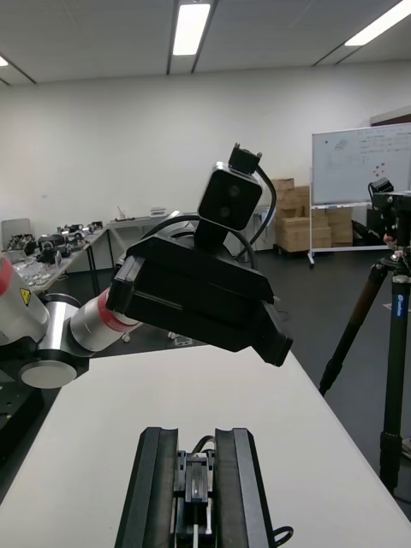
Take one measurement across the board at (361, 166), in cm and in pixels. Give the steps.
Actual span ≈ 93.8 cm
Edges: (357, 129), (365, 201)
Span in pixels = √((365 − 357)² + (201 − 129)²) = 72 px
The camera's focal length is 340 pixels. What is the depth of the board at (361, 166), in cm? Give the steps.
Depth = focal length × actual span / span in pixels = 340 × 93.8 / 72 = 442.9 cm
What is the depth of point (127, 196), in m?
4.961
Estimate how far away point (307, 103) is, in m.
4.956
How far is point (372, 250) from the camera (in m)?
5.123
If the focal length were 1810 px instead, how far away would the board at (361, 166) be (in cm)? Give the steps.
Depth = focal length × actual span / span in pixels = 1810 × 93.8 / 72 = 2358.0 cm
